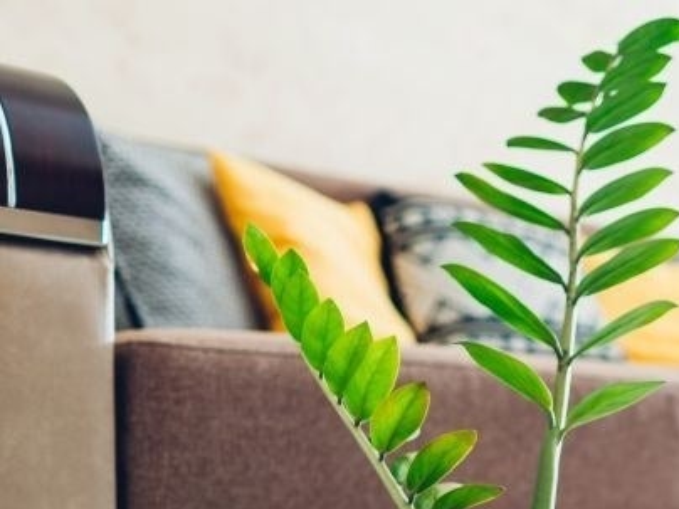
distance camera to the patterned throw pillow @ (446,298): 2.8 m
dist the plant stem @ (553,440) to the patterned throw pillow @ (446,298): 1.3 m
the plant stem @ (553,440) depth: 1.6 m
the yellow throw pillow @ (313,239) / the zz plant @ (380,356) distance: 1.2 m
proximity winner the zz plant vs point (316,39): The zz plant
the yellow throw pillow @ (313,239) depth value: 2.7 m
